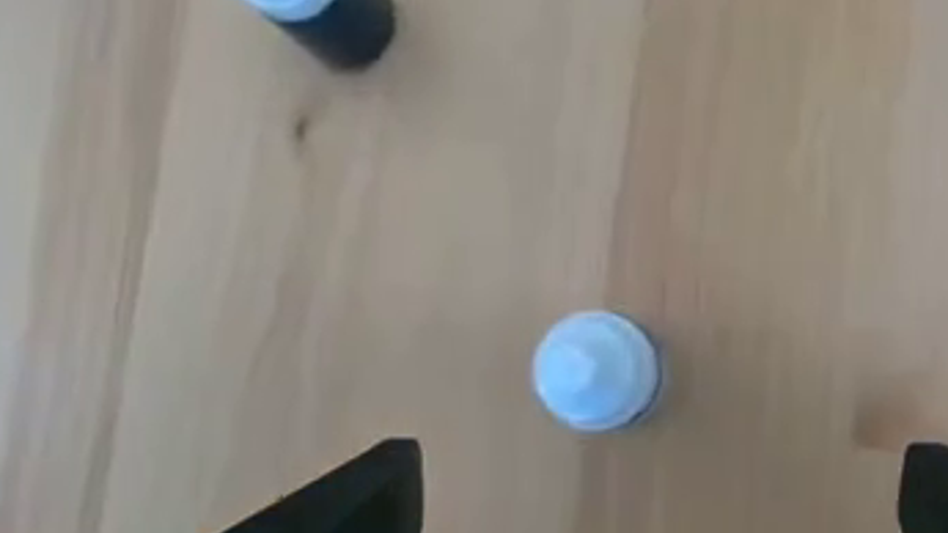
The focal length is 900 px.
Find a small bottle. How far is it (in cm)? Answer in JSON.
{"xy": [592, 372], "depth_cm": 12.3}
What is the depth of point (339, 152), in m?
0.174
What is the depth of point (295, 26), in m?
0.153
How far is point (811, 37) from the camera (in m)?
0.162
